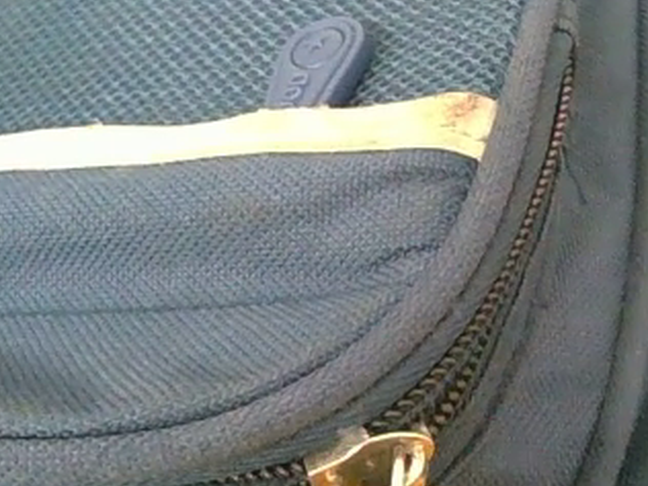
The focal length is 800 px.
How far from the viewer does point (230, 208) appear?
0.333ft

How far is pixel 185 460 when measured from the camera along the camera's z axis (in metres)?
0.085

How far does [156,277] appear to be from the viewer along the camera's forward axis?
0.103 metres

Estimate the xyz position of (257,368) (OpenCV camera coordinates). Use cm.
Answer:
(-0.7, 1.3, 8.7)

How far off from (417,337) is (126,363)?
3.4cm

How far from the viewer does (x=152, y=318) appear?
0.101 meters

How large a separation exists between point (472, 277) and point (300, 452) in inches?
1.08

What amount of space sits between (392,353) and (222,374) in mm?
19

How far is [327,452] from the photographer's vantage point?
0.285 feet

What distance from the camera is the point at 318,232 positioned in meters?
0.097

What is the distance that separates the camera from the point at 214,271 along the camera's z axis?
100 millimetres

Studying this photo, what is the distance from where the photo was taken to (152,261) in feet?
0.340

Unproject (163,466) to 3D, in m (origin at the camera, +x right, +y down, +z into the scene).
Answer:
(-0.017, 0.024, 0.087)

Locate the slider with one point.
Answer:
(361,470)
